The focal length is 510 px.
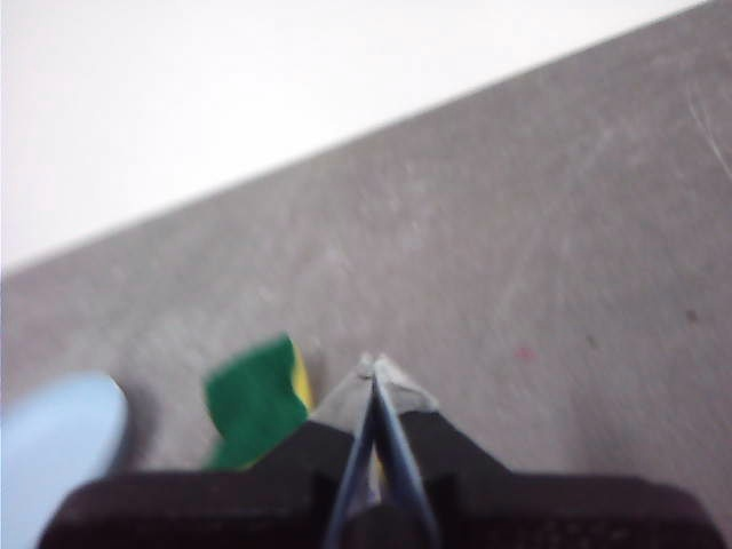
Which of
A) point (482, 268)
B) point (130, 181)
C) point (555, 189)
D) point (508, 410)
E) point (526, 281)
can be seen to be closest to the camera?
point (508, 410)

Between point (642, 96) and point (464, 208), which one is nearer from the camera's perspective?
point (464, 208)

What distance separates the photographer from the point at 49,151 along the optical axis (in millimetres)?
844

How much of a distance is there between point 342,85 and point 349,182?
0.192 meters

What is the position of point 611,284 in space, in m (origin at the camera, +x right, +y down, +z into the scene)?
(0.148, 0.007, 0.325)

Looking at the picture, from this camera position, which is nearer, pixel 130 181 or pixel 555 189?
pixel 555 189

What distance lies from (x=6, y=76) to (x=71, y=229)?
0.270 meters

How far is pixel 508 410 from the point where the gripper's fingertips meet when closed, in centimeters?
17.0

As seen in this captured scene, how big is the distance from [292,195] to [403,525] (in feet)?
2.133

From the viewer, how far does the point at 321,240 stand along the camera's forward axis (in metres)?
0.544

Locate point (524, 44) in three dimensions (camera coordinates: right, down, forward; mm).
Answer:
(205, -315, 712)

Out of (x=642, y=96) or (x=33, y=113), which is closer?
(x=642, y=96)

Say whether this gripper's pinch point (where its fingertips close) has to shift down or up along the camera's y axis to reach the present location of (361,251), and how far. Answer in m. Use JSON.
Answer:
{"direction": "up", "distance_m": 0.047}

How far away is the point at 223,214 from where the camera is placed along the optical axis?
0.746m

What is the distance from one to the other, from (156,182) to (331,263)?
1.686ft

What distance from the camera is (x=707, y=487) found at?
0.211 metres

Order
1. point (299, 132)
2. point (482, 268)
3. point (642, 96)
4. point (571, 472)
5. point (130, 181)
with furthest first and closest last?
point (130, 181)
point (299, 132)
point (642, 96)
point (482, 268)
point (571, 472)

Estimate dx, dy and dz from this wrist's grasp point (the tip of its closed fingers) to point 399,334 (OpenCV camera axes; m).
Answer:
(0.018, 0.018, 0.233)

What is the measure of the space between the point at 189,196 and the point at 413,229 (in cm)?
53.5

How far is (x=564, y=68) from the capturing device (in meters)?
0.682

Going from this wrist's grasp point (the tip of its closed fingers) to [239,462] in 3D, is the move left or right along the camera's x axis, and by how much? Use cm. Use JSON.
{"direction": "left", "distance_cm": 7.4}

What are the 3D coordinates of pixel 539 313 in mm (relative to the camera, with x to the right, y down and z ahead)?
(105, 26, 329)

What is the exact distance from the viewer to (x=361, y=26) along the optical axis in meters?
0.711

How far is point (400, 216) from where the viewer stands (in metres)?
0.517

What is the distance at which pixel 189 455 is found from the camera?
13.88 inches

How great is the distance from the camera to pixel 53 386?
1.697 feet

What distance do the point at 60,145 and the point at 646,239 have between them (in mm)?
866
